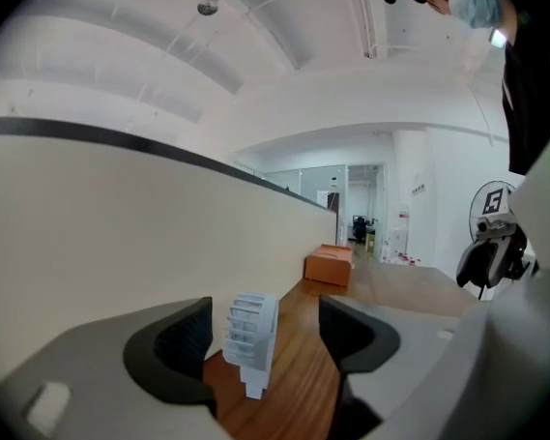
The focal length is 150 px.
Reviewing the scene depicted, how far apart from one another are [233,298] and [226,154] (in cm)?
323.1

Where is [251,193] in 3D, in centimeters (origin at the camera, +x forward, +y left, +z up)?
(22.7, 3.7, 4.1)

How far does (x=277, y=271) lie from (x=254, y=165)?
436.2 cm

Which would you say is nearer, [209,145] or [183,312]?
[183,312]

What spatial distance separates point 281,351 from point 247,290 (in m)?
0.111

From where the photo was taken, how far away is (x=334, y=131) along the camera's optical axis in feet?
6.153

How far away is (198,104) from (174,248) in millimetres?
4425

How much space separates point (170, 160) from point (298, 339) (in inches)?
12.00

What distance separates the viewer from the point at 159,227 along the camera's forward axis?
11.2cm

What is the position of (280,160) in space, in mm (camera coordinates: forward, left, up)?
(4168, -174, 1779)

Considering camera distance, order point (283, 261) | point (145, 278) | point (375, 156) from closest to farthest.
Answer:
point (145, 278), point (283, 261), point (375, 156)

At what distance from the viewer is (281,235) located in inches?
12.68

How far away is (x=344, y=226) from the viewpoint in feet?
12.019

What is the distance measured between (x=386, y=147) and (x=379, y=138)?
262mm

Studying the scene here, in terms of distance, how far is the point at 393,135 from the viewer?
259.3 centimetres

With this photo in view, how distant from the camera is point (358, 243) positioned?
4458 millimetres

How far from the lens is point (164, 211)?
0.116 metres

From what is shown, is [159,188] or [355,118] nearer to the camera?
[159,188]

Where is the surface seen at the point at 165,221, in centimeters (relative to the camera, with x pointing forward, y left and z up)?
(11.7, 10.2, -0.1)

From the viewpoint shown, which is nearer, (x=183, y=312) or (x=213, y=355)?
(x=183, y=312)

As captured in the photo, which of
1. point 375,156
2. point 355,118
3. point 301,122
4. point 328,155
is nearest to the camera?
point 355,118

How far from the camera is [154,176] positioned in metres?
0.105

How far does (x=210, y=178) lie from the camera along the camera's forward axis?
159 mm
